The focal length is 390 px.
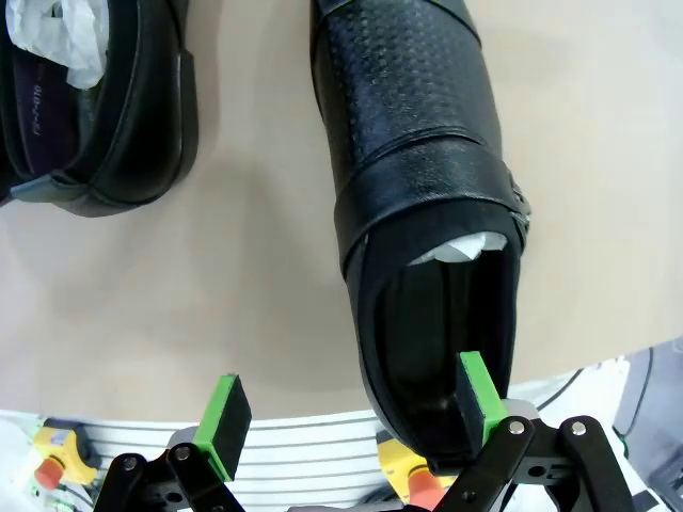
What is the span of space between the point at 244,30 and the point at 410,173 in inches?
5.23

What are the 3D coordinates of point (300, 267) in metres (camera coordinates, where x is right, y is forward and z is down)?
(-0.025, 0.218, 0.002)

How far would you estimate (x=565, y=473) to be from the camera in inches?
3.16

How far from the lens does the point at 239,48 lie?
0.179m

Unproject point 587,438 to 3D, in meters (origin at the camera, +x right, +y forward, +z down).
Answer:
(0.063, 0.079, 0.045)

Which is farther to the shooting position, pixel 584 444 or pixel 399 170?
pixel 399 170

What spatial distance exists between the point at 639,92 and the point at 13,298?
0.476m

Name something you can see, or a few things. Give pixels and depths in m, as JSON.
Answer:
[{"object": "paper-stuffed shoe", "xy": [97, 107], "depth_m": 0.108}, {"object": "perforated black dress shoe", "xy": [427, 181], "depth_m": 0.119}, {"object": "bench", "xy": [268, 268], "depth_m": 0.217}]

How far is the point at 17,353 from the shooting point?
0.232m

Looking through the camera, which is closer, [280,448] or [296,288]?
[296,288]

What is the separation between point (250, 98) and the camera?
188mm

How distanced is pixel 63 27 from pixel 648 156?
0.353 meters

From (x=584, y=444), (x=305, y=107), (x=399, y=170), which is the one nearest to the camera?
(x=584, y=444)

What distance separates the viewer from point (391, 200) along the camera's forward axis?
0.399ft

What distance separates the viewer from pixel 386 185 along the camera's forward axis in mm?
124

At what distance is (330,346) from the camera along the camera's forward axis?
0.234m

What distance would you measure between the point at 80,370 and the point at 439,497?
34.3cm

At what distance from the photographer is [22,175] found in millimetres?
108
